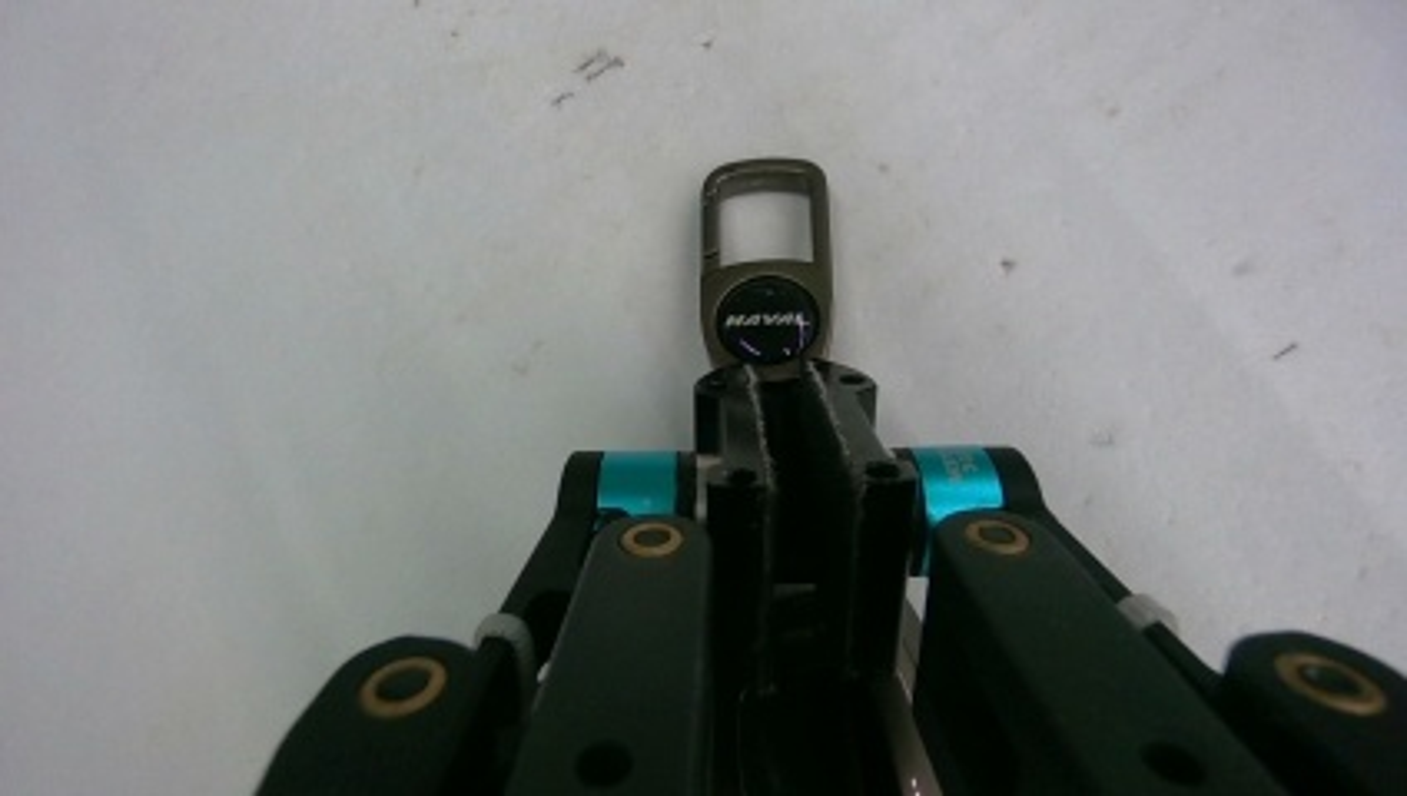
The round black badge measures 0.5 inches across.
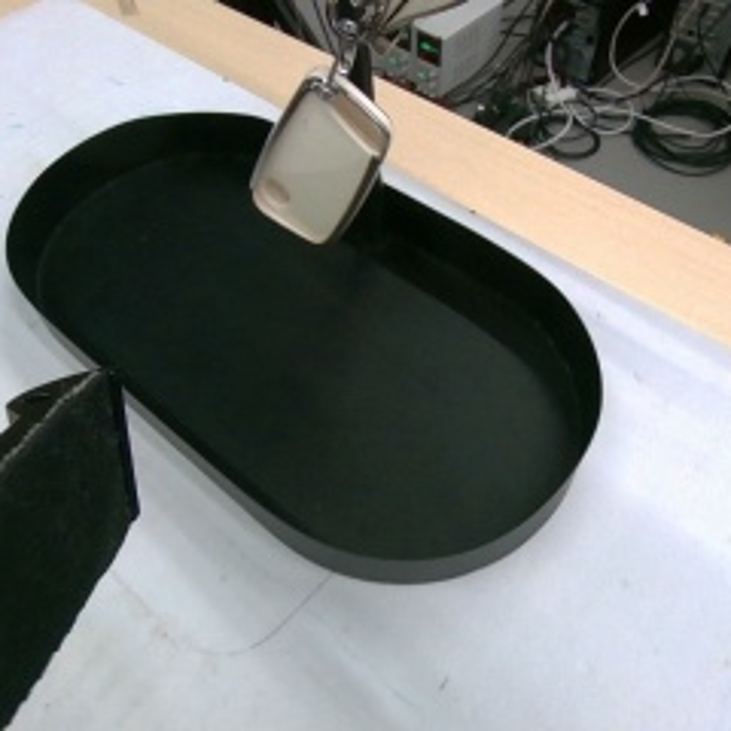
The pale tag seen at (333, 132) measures 1.4 inches across.
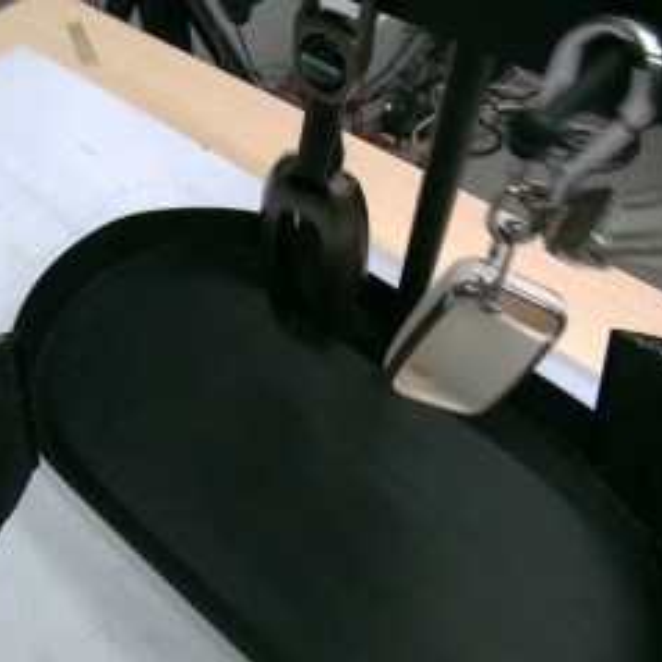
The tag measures 1.5 inches across.
